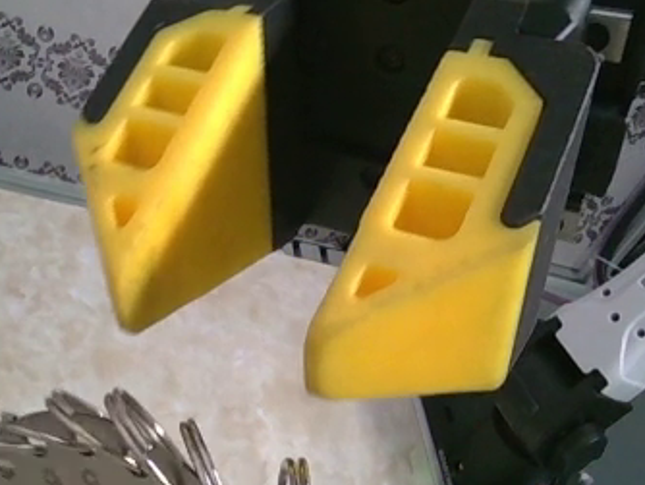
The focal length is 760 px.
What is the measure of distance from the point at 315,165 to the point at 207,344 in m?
0.417

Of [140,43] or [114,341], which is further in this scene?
[114,341]

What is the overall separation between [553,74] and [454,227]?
0.032 m

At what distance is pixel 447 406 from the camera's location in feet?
2.046

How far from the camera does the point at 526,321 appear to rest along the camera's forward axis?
0.420ft

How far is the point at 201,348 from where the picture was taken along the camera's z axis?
0.580 meters

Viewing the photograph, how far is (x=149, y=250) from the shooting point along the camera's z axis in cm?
12.7

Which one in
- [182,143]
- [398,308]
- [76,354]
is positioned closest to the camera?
[398,308]

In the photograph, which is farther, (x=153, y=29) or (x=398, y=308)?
(x=153, y=29)

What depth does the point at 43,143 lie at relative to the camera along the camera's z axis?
0.706 meters

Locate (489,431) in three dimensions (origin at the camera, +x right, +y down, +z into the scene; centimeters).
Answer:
(12.0, 13.7, 54.6)

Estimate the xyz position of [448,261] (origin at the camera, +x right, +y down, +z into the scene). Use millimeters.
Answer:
(18, 3, 112)

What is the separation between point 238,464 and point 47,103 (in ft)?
1.234

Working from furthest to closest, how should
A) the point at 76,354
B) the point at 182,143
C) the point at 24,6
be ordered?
the point at 24,6, the point at 76,354, the point at 182,143

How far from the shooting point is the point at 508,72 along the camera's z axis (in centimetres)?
13.1

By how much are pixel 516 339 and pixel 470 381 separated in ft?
0.034

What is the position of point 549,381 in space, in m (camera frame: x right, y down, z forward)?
(0.148, 0.091, 0.498)

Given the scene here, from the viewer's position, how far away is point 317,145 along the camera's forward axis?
0.186 meters

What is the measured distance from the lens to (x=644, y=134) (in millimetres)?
792

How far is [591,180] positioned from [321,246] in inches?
24.15

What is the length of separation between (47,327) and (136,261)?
44.6 centimetres

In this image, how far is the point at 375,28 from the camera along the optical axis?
0.537 ft
